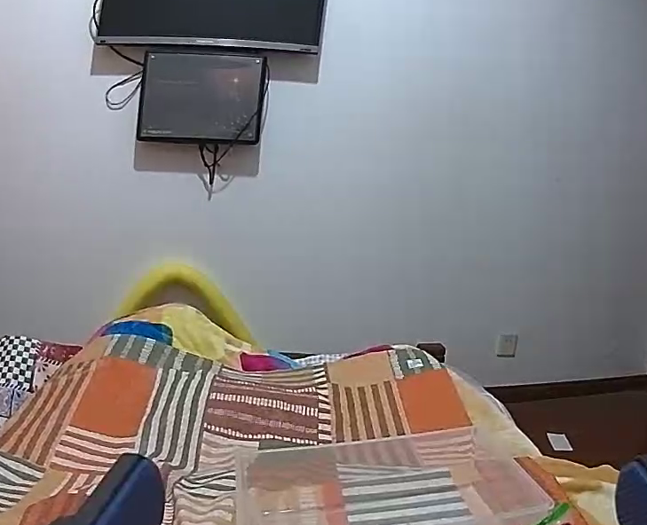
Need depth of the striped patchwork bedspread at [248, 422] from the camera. 0.78m
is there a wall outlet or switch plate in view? Yes, low on the right.
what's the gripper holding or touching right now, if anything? The gripper doesn't appear to be holding anything.
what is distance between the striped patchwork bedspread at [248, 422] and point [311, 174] 1.13m
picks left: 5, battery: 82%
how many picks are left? There are 5 picks left.
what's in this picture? A bed with a colourful patchwork cover and a clear plastic container on it, in front of a pale wall with a screen and a dark panel mounted on it.
